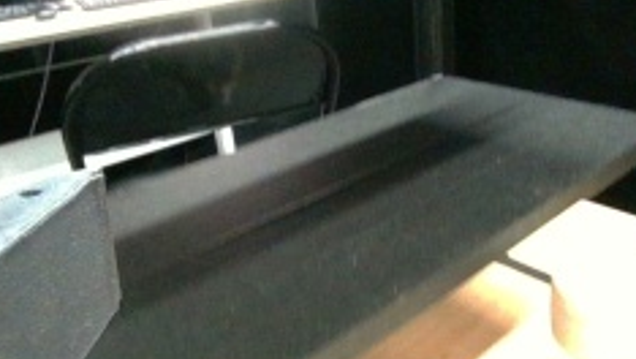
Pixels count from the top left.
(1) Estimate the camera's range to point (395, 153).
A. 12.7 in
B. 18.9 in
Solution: A
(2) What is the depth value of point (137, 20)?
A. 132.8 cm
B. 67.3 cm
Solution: A
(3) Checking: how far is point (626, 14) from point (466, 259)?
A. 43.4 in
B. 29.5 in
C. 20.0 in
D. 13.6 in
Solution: A
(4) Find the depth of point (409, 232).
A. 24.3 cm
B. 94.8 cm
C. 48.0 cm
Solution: A
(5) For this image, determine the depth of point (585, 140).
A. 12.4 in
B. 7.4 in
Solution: A
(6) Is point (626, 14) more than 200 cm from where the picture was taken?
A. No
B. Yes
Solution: A
